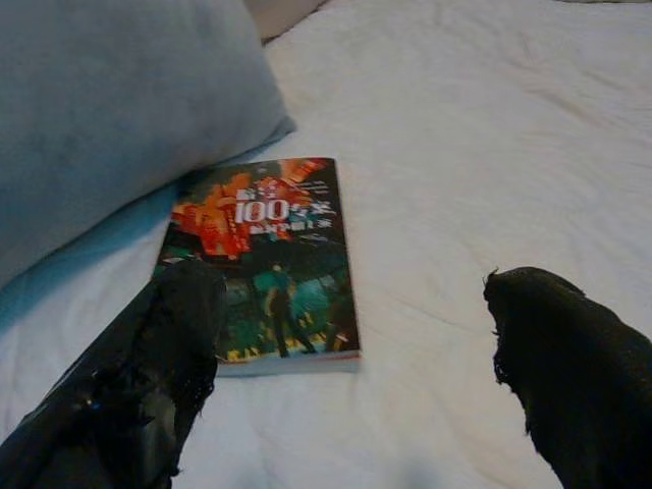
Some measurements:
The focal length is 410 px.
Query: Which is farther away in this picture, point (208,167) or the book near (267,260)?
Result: Point (208,167) is more distant.
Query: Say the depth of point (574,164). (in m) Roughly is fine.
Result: About 0.42m.
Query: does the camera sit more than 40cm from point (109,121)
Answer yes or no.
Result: No
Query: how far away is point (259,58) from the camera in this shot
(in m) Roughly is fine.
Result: It's about 0.40m away.
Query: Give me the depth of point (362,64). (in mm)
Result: Roughly 601mm.
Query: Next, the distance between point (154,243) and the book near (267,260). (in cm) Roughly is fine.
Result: That's roughly 9cm.
